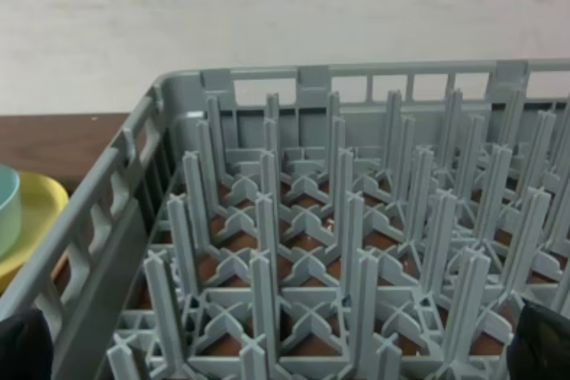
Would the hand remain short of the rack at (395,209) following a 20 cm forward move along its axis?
yes
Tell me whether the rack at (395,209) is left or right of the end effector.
right
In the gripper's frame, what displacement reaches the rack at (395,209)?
10.1 cm right, 11.7 cm down, 27.7 cm forward
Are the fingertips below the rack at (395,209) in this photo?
yes
